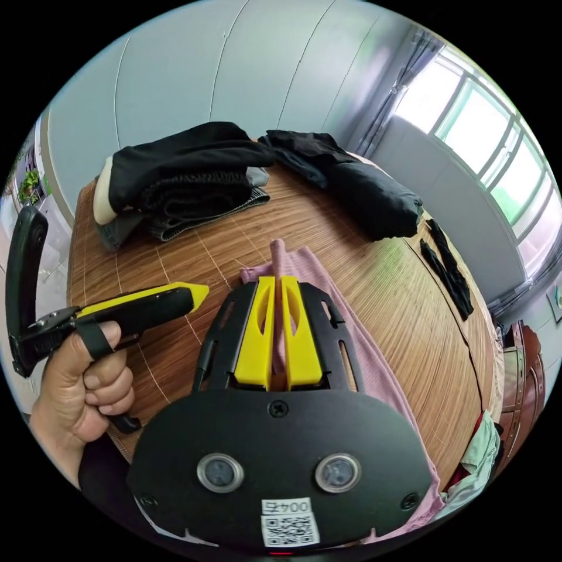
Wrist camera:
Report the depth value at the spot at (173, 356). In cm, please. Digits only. 15
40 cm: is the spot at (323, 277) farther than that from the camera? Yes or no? No
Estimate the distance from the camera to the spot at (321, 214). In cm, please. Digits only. 35
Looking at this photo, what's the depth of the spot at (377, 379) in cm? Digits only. 19
